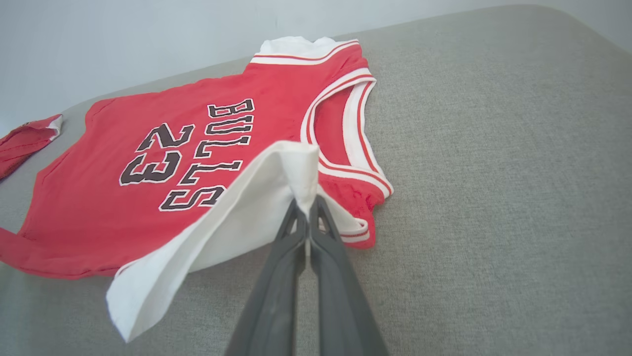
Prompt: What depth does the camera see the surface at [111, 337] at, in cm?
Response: About 19.2 cm.

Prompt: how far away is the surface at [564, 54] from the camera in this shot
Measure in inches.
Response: About 9.8 in.

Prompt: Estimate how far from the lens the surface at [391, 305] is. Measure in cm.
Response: About 15.7 cm.

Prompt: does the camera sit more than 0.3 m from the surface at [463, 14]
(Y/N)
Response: Y.

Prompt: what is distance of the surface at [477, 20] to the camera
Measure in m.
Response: About 0.326 m.

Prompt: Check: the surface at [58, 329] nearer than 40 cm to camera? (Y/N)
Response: Y.

